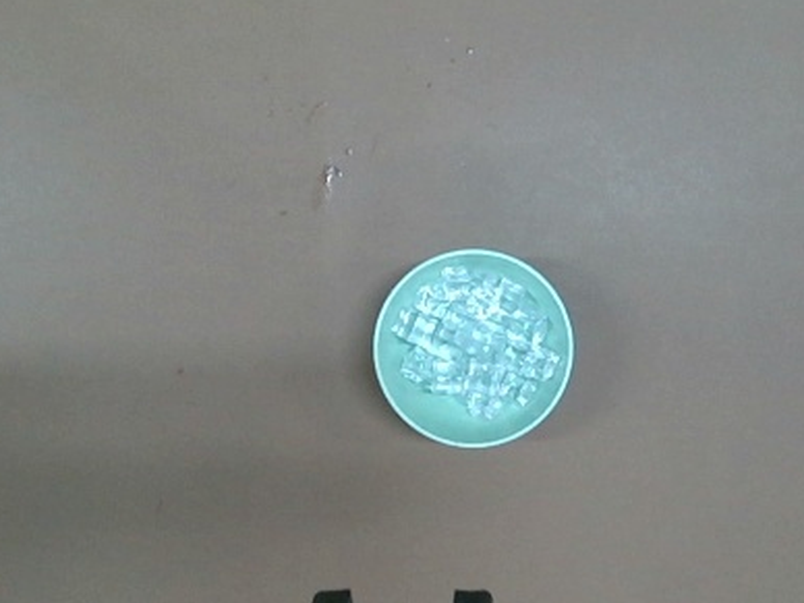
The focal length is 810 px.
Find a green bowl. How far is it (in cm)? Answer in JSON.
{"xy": [398, 386], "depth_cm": 56.6}
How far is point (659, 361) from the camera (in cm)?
59.2
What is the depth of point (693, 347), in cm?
59.0
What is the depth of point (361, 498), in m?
0.607
